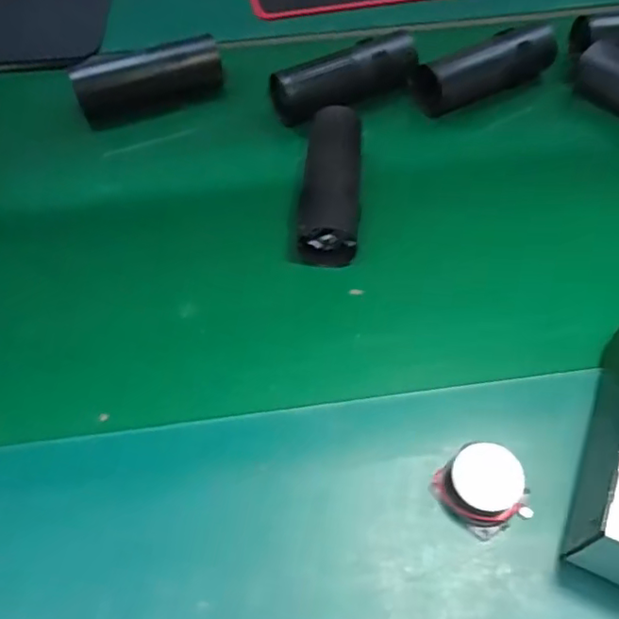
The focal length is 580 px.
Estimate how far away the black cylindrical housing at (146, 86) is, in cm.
64.8
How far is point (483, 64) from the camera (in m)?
0.621
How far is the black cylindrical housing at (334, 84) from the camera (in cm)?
63.8
